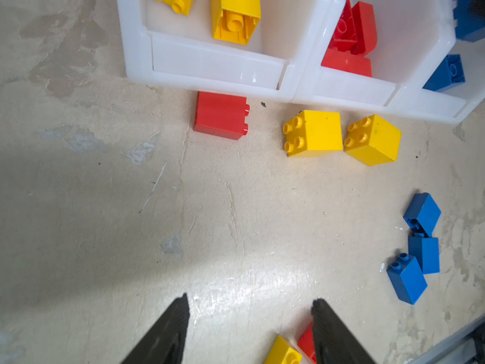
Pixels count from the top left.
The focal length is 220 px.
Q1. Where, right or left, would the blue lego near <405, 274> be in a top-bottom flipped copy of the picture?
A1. right

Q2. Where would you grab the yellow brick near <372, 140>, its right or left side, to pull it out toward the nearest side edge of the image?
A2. right

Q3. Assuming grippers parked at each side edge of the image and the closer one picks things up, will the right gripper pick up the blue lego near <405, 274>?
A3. yes

